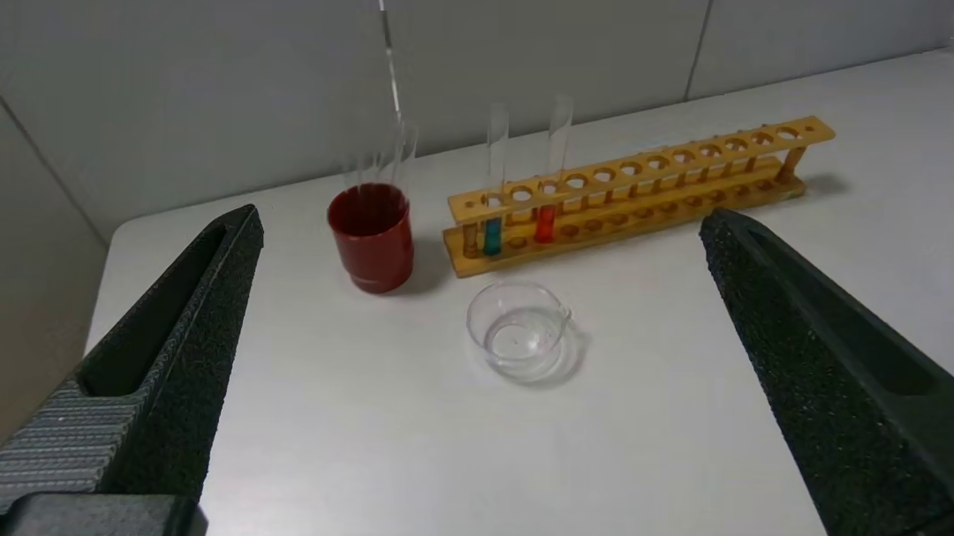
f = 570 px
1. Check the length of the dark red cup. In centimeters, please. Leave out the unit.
11.0
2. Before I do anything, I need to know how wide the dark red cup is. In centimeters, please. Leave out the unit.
7.3
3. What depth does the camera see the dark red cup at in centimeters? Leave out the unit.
59.0
